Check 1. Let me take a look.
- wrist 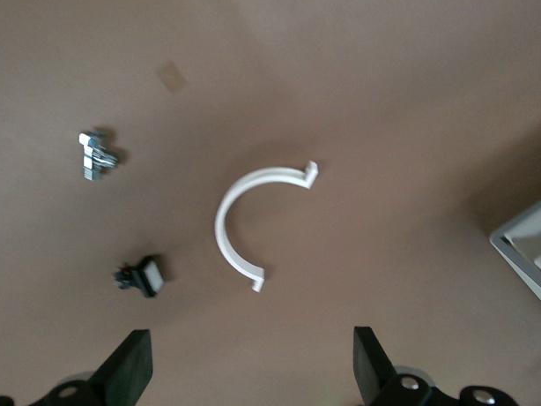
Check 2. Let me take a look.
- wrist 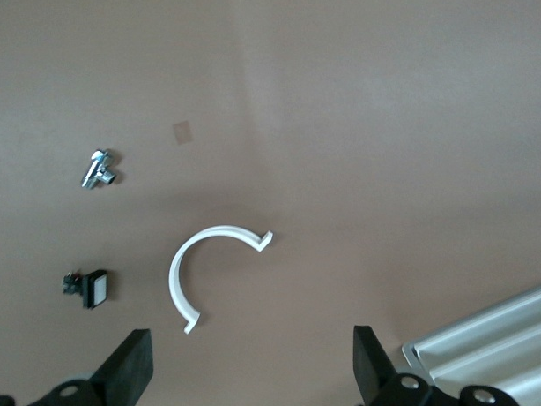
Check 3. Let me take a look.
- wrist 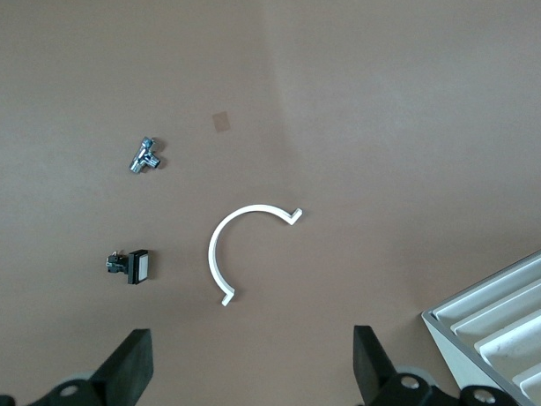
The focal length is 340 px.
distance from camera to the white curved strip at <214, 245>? About 55.8 cm
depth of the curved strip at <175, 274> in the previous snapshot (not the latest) About 51.2 cm
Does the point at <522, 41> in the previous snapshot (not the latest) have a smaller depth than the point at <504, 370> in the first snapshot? Yes
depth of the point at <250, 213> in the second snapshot About 50.1 cm
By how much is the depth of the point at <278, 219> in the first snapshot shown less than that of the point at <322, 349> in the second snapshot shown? 7.9 cm
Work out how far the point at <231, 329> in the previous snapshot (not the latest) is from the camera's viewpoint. About 53.4 cm
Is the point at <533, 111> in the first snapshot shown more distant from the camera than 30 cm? Yes
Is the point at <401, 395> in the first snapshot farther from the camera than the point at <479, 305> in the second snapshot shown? No
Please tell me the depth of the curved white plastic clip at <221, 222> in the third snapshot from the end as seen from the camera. About 44.9 cm
